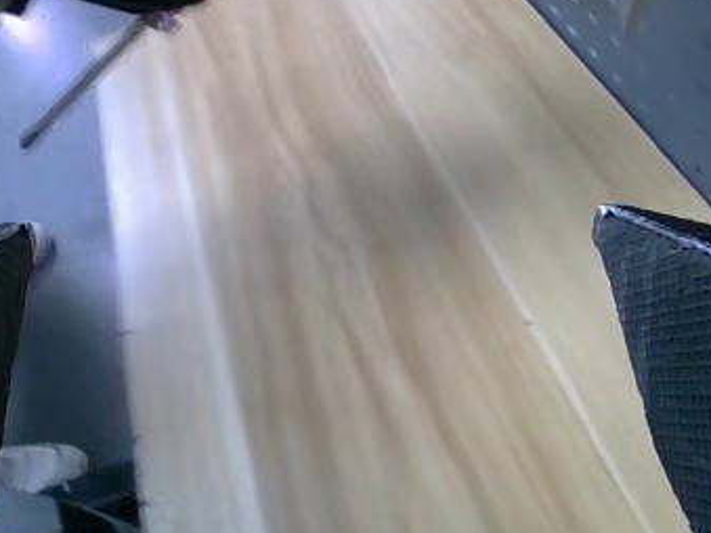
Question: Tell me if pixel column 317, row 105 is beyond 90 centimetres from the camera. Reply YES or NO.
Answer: NO.

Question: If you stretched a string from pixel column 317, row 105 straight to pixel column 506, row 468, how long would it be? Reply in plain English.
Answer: The Euclidean distance from pixel column 317, row 105 to pixel column 506, row 468 measures 25.6 centimetres.

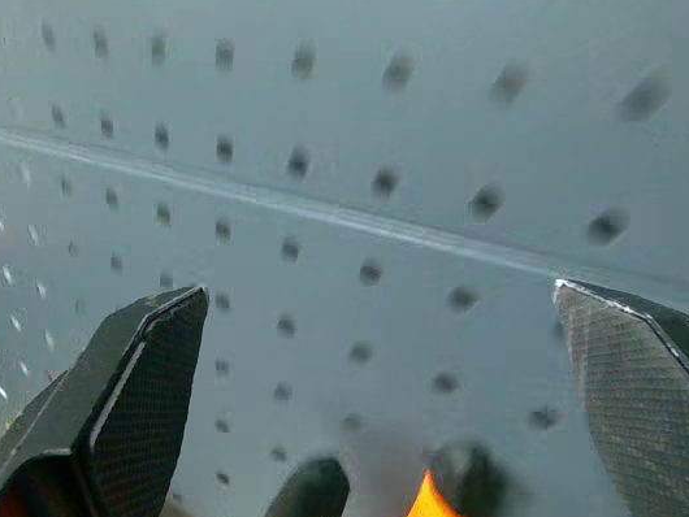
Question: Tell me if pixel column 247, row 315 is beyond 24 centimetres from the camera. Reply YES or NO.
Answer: NO.

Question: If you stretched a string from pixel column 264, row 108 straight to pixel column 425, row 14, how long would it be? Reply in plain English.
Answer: The Euclidean distance from pixel column 264, row 108 to pixel column 425, row 14 measures 4.8 centimetres.

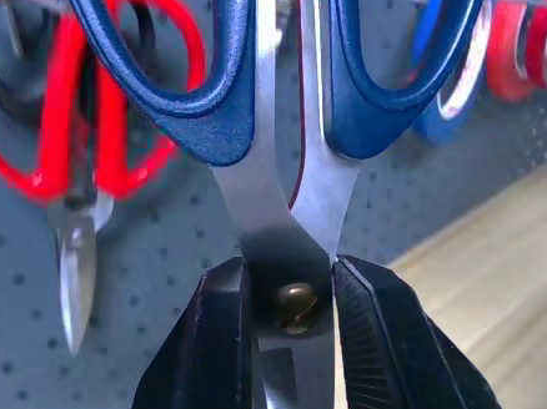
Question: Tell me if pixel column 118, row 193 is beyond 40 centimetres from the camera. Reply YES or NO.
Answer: NO.

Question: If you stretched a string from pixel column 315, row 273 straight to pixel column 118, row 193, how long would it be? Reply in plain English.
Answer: The Euclidean distance from pixel column 315, row 273 to pixel column 118, row 193 measures 12.9 centimetres.

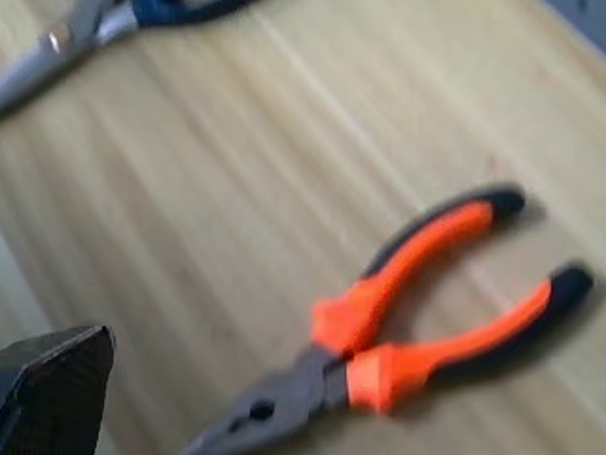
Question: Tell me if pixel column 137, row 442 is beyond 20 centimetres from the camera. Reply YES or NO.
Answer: YES.

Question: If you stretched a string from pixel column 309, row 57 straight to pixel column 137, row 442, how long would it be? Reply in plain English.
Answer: The Euclidean distance from pixel column 309, row 57 to pixel column 137, row 442 measures 17.1 centimetres.

